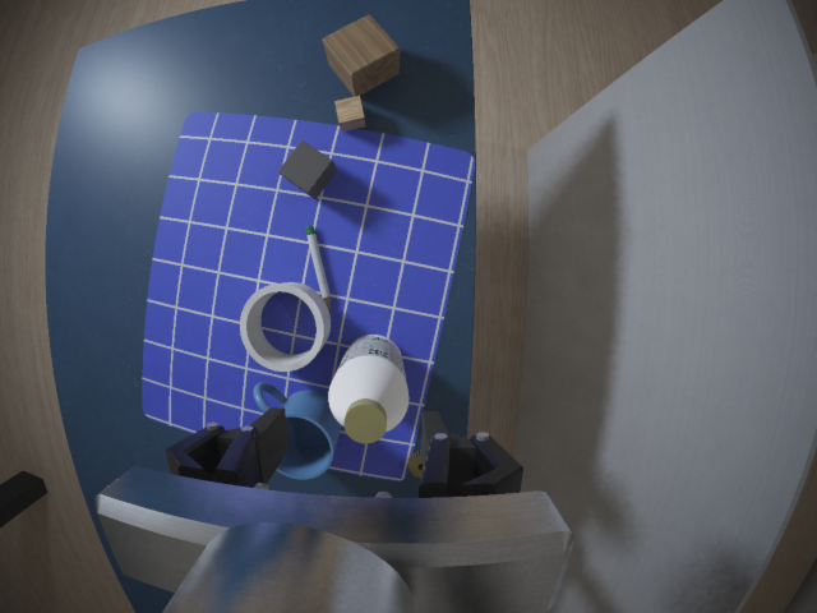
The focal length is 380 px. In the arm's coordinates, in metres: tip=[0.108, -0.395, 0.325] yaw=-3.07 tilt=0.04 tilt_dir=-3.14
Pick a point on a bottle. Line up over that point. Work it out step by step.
Bottle: at (369, 388)
Going straight down, the gripper lands at: (373, 333)
Offset right in the picture ≈ 0.002 m
Offset up in the picture ≈ -0.017 m
Picture right, in the arm's axes = (cos(yaw), sin(yaw)) = (cos(-3.07), sin(-3.07)) = (-0.997, -0.072)
Picture up, in the arm's axes = (-sin(yaw), cos(yaw)) = (0.072, -0.997)
Move = offset right × picture right + offset up × picture up = 0.002 × (-0.997, -0.072) + (-0.017) × (0.072, -0.997) = (-0.003, 0.017) m
Goal = tip + move = (0.108, -0.395) + (-0.003, 0.017) = (0.105, -0.378) m
Distance to move = √((-0.003)² + 0.017²) = 0.017 m
Lined up to begin with (within 0.02 m)? 0.017 < 0.02, so yes
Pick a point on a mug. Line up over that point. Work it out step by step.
Mug: at (303, 432)
Going straight down, the gripper lands at: (373, 333)
Offset right in the picture ≈ -0.087 m
Offset up in the picture ≈ -0.121 m
Picture right, in the arm's axes = (cos(yaw), sin(yaw)) = (cos(-3.07), sin(-3.07)) = (-0.997, -0.072)
Picture up, in the arm's axes = (-sin(yaw), cos(yaw)) = (0.072, -0.997)
Move = offset right × picture right + offset up × picture up = -0.087 × (-0.997, -0.072) + (-0.121) × (0.072, -0.997) = (0.078, 0.127) m
Goal = tip + move = (0.108, -0.395) + (0.078, 0.127) = (0.186, -0.268) m
Distance to move = √(0.078² + 0.127²) = 0.149 m
Lined up to begin with (within 0.02 m)? 0.149 ≥ 0.02, so no
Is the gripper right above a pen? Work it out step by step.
Pen: at (318, 266)
Going straight down, the gripper lands at: (373, 333)
Offset right in the picture ≈ -0.060 m
Offset up in the picture ≈ 0.075 m
Picture right, in the arm's axes = (cos(yaw), sin(yaw)) = (cos(-3.07), sin(-3.07)) = (-0.997, -0.072)
Picture up, in the arm's axes = (-sin(yaw), cos(yaw)) = (0.072, -0.997)
Move = offset right × picture right + offset up × picture up = -0.060 × (-0.997, -0.072) + 0.075 × (0.072, -0.997) = (0.065, -0.070) m
Goal = tip + move = (0.108, -0.395) + (0.065, -0.070) = (0.173, -0.465) m
Distance to move = √(0.065² + (-0.070)²) = 0.096 m
Lined up (within 0.02 m)? 0.096 ≥ 0.02, so no
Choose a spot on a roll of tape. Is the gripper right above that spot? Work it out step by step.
Roll of tape: at (261, 342)
Going straight down, the gripper lands at: (373, 333)
Offset right in the picture ≈ -0.126 m
Offset up in the picture ≈ -0.008 m
Picture right, in the arm's axes = (cos(yaw), sin(yaw)) = (cos(-3.07), sin(-3.07)) = (-0.997, -0.072)
Picture up, in the arm's axes = (-sin(yaw), cos(yaw)) = (0.072, -0.997)
Move = offset right × picture right + offset up × picture up = -0.126 × (-0.997, -0.072) + (-0.008) × (0.072, -0.997) = (0.125, 0.017) m
Goal = tip + move = (0.108, -0.395) + (0.125, 0.017) = (0.233, -0.378) m
Distance to move = √(0.125² + 0.017²) = 0.126 m
Lined up (within 0.02 m)? 0.126 ≥ 0.02, so no
